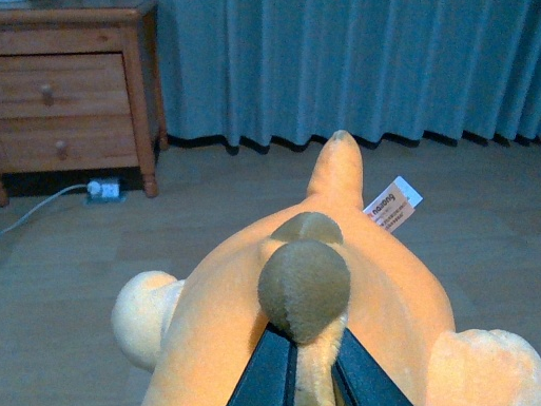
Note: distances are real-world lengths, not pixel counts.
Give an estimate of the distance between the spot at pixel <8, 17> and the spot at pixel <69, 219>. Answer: The distance is about 51.2 centimetres.
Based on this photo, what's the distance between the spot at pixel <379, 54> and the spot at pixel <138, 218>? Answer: That's roughly 92.9 centimetres.
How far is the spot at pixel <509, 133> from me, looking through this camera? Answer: The spot at pixel <509, 133> sits about 152.6 centimetres away.
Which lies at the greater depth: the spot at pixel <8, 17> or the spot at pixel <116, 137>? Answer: That would be the spot at pixel <116, 137>.
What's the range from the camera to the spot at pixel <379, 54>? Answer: The camera is 139.6 centimetres from the spot at pixel <379, 54>.
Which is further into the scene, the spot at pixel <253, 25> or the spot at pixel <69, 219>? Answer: The farther one is the spot at pixel <253, 25>.
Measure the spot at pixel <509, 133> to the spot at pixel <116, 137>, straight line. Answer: Just about 134.7 centimetres.
